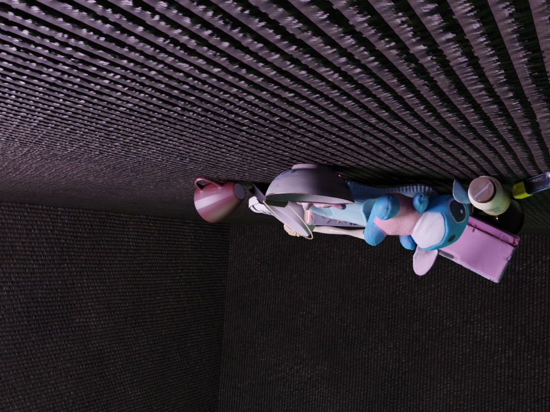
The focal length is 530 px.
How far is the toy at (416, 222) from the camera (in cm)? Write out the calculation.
Edges: (365, 228), (466, 227)
True span parallel to the image plane: about 18.5 cm
Apparent span = sqrt((466 - 365)^2 + (228 - 227)^2) = 101 px
Distance = focal length * true span / apparent span = 530 * 18.5 / 101 = 97.1 cm
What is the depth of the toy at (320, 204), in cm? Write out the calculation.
Edges: (304, 210), (351, 191)
True span parallel to the image plane: about 9.2 cm
Apparent span = sqrt((351 - 304)^2 + (210 - 191)^2) = 51 px
Distance = focal length * true span / apparent span = 530 * 9.2 / 51 = 95.6 cm
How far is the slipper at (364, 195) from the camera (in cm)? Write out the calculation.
Edges: (304, 218), (436, 193)
True span parallel to the image plane: about 26.1 cm
Apparent span = sqrt((436 - 304)^2 + (218 - 193)^2) = 134 px
Distance = focal length * true span / apparent span = 530 * 26.1 / 134 = 103.2 cm
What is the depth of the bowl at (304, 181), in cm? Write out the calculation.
Edges: (266, 192), (353, 197)
True span parallel to the image plane: about 14.3 cm
Apparent span = sqrt((353 - 266)^2 + (197 - 192)^2) = 87 px
Distance = focal length * true span / apparent span = 530 * 14.3 / 87 = 87.1 cm
